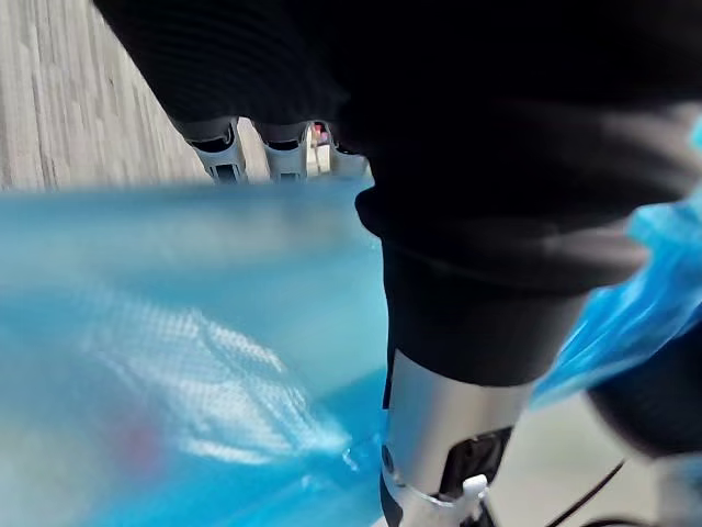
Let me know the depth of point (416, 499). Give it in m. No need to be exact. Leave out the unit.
0.08
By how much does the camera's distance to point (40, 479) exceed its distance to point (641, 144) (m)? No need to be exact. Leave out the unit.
0.07
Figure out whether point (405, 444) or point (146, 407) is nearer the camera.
point (405, 444)
